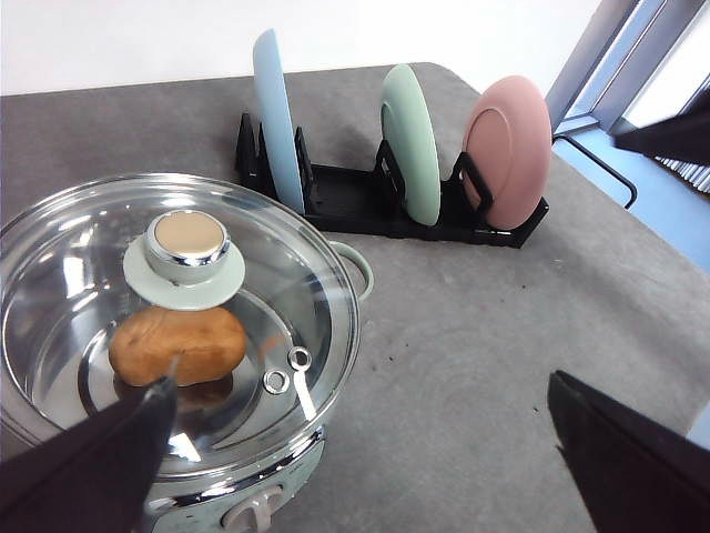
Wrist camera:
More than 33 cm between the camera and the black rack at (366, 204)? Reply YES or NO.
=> YES
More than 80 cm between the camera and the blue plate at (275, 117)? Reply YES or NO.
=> NO
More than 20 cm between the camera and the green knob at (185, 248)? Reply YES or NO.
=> YES
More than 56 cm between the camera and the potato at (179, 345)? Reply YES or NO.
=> NO
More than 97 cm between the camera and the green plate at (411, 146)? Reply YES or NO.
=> NO
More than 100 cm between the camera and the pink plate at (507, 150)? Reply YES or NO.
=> NO
